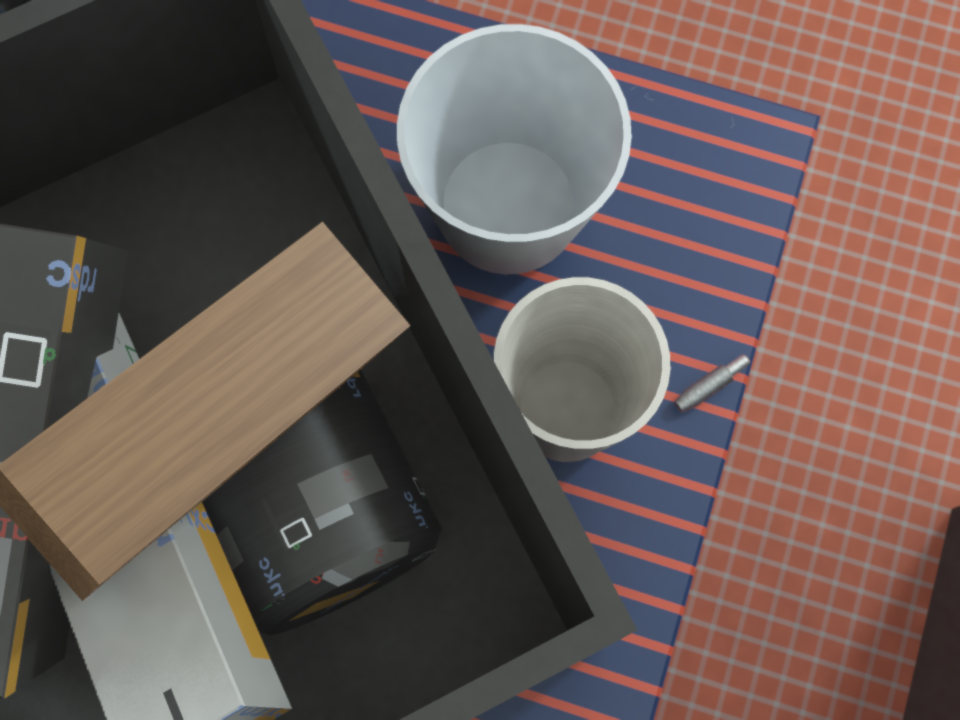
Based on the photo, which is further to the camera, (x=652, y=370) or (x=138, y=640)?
(x=652, y=370)

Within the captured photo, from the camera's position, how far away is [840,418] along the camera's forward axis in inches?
50.92

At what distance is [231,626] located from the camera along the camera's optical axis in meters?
0.458

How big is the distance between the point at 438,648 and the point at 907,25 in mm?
1067

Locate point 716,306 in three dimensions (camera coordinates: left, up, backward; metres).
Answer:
(-0.104, 0.023, -0.593)

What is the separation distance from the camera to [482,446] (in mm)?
528

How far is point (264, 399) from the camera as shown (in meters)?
0.433

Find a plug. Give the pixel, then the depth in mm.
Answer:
(710, 384), 575 mm

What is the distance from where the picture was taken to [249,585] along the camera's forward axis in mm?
490

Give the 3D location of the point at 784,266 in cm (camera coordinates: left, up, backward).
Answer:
(-30.0, 9.2, -133.1)

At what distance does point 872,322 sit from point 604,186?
2.801 feet

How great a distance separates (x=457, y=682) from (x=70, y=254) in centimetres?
23.4

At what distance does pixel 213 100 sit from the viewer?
604 millimetres

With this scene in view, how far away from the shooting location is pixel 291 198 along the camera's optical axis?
0.600m

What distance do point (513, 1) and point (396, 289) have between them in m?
0.911

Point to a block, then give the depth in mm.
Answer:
(195,410), 424 mm

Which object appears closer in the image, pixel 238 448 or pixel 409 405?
pixel 238 448

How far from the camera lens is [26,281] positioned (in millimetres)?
441

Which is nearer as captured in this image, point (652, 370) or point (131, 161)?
point (652, 370)
